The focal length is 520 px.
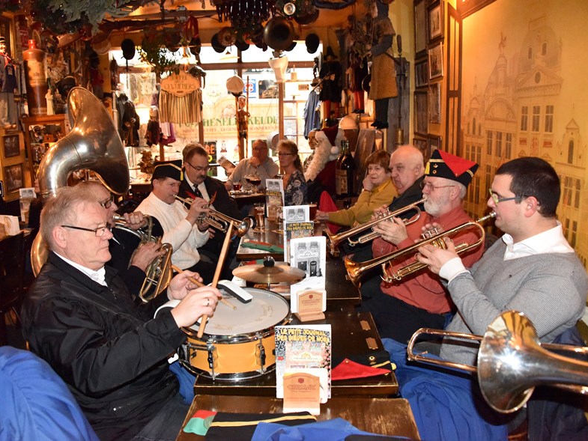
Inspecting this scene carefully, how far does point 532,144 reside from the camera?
3.06 meters

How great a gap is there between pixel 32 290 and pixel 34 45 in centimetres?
672

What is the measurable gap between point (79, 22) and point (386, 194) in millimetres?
2967

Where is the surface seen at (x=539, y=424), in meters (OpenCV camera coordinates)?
(0.94, 0.78, 1.99)

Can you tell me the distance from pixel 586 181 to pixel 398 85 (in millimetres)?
4065

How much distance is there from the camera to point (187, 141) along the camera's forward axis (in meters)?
12.3

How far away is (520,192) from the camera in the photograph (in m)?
2.17

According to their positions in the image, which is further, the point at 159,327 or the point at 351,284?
the point at 351,284

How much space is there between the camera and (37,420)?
1218mm

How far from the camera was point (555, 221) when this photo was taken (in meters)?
2.20

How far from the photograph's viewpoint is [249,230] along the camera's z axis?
183 inches

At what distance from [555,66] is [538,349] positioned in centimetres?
200

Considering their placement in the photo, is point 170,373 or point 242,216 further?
point 242,216

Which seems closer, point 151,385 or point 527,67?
point 151,385

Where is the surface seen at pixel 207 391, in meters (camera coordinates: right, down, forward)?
(-0.33, 0.65, 1.98)

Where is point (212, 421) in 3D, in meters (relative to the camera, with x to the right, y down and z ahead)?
(-0.26, 0.65, 1.67)

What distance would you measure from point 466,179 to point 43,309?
94.2 inches

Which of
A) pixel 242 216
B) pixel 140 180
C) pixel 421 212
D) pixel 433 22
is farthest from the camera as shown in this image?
pixel 140 180

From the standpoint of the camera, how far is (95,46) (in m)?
9.43

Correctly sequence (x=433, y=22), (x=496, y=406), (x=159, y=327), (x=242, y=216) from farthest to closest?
1. (x=242, y=216)
2. (x=433, y=22)
3. (x=159, y=327)
4. (x=496, y=406)

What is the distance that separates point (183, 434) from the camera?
1.66m

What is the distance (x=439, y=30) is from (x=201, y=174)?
269 centimetres

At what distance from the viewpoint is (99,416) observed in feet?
6.83
